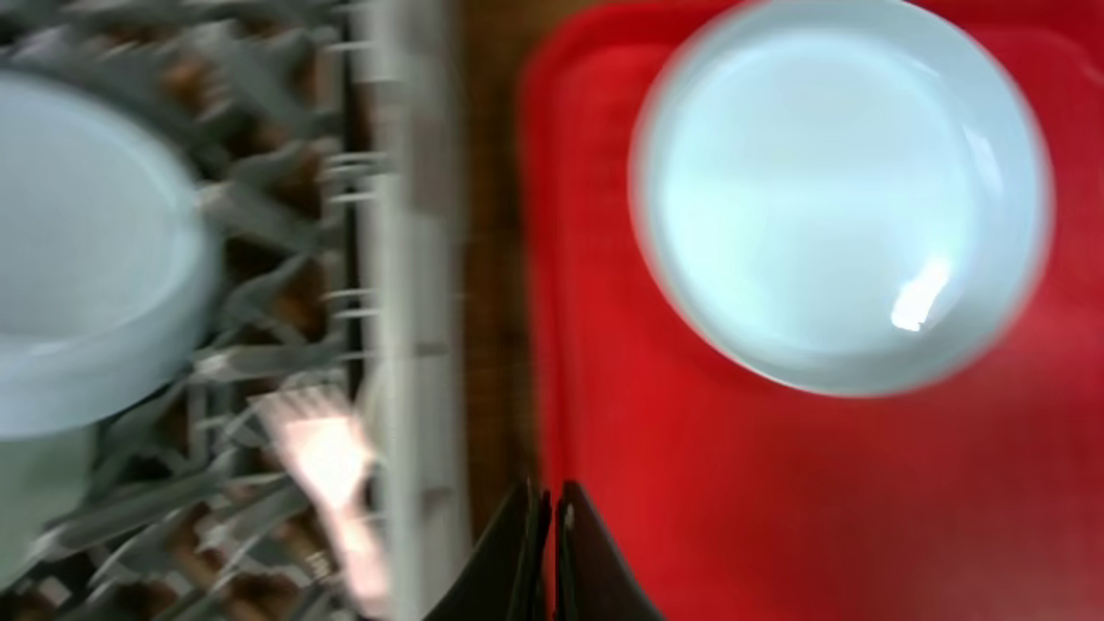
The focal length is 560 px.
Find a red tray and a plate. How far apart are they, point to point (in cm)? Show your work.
Red tray: at (799, 506), depth ≈ 26.3 cm
Plate: at (840, 169), depth ≈ 27.1 cm
Gap across the image ≈ 16.3 cm
Depth gap = 27.1 − 26.3 = 0.8 cm
Distance = √(gap across the image² + depth gap²) = √(16.3² + 0.8²) = 16.3 cm
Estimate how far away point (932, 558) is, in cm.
26.3
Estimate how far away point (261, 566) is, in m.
0.233
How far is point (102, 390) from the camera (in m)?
0.181
